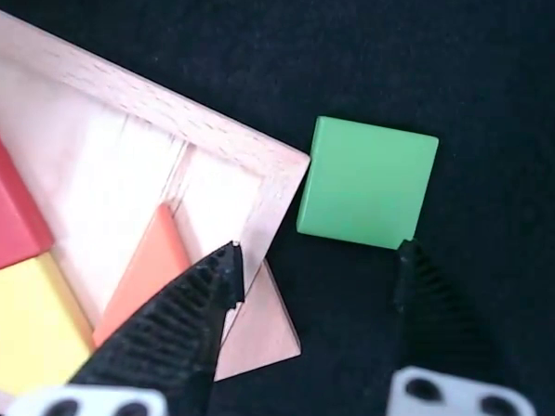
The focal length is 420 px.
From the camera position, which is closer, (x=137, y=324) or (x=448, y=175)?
(x=137, y=324)

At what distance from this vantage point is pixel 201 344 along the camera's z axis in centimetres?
9.0

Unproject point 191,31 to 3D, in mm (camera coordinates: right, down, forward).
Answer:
(-25, -52, 123)

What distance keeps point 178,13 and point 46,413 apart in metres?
0.105

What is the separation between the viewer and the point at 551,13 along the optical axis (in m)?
0.126

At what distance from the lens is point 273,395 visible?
0.154m

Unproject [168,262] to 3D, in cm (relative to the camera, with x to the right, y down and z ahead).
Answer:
(-3.4, 1.7, 13.1)

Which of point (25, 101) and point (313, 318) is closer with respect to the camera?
point (25, 101)

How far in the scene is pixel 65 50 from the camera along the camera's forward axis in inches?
4.70

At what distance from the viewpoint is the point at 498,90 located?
0.131m

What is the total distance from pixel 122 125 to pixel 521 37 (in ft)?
0.407

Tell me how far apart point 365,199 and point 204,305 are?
5.8 cm

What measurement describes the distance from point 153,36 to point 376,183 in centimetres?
7.9

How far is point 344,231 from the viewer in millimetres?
130

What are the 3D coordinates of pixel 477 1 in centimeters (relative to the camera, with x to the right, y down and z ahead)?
(5.9, -6.1, 12.4)

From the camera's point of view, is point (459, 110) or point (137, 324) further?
point (459, 110)

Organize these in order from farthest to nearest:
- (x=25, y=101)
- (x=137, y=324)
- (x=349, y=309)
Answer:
(x=349, y=309)
(x=25, y=101)
(x=137, y=324)

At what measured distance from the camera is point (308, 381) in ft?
0.503

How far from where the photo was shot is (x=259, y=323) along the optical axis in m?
0.140

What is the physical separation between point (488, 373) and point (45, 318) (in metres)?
0.127

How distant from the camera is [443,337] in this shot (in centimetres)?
9.0

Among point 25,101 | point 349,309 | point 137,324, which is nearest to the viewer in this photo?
point 137,324

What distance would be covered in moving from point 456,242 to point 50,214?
13.3cm
